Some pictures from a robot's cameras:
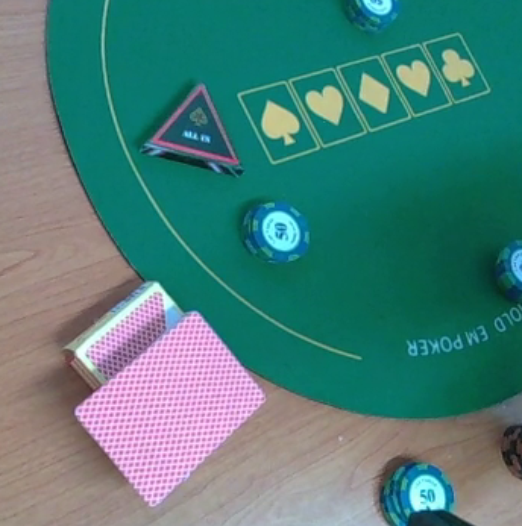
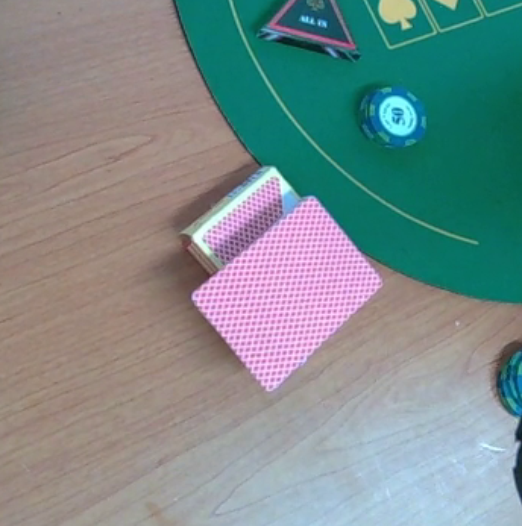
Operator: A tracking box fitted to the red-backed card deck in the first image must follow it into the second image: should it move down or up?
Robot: up
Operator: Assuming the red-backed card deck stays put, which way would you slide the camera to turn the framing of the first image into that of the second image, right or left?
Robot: left
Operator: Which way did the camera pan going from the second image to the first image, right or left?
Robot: right
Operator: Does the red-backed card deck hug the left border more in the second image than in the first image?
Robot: no
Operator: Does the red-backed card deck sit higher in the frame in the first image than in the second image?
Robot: no
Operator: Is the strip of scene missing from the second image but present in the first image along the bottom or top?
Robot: top
